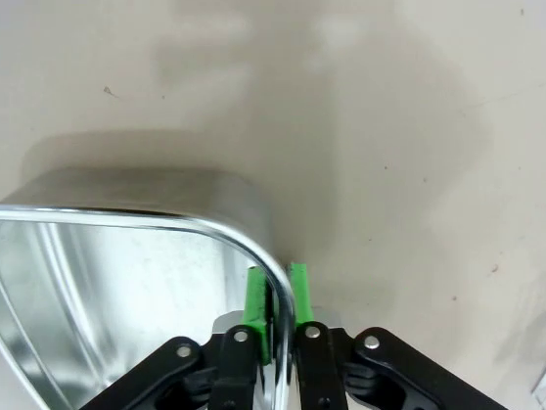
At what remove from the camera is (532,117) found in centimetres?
12.0

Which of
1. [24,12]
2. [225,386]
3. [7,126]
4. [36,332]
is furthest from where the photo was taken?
[36,332]

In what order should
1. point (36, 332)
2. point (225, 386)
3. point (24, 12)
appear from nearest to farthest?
point (225, 386)
point (24, 12)
point (36, 332)

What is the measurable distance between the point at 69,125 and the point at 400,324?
18.4 cm

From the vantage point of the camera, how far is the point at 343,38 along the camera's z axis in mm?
112

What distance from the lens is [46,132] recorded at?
0.420 ft

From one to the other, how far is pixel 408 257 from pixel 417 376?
77mm

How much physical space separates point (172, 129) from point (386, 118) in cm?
7.9

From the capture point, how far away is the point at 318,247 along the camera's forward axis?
0.495ft

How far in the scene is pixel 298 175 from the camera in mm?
136

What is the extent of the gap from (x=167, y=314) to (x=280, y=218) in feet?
0.261

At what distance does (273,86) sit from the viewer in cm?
12.1

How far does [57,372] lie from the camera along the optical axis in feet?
0.567

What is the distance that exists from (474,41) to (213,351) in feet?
0.462

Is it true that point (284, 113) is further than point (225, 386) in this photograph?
Yes

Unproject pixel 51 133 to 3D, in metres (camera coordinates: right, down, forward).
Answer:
(-0.094, -0.030, 0.129)

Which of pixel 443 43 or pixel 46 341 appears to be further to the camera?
pixel 46 341

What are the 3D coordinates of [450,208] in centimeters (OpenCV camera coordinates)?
(7.7, 0.2, 14.1)

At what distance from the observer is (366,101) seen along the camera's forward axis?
12.2cm

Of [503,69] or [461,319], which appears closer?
[503,69]

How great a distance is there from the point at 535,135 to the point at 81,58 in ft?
0.622

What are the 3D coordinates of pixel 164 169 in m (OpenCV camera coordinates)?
(-0.043, -0.014, 0.136)

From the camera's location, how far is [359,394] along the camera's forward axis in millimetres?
97
